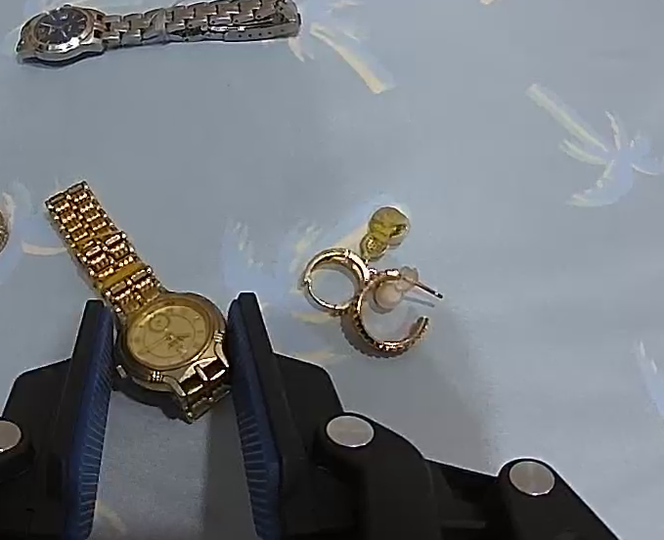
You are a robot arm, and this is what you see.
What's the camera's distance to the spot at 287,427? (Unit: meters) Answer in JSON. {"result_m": 0.081}
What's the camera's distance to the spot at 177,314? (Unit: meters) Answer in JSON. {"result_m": 0.117}
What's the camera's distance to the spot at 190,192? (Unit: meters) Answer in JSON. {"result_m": 0.147}
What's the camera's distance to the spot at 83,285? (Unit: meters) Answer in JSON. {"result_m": 0.131}
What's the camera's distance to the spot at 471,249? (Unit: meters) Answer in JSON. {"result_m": 0.146}
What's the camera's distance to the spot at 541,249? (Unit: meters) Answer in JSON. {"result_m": 0.147}
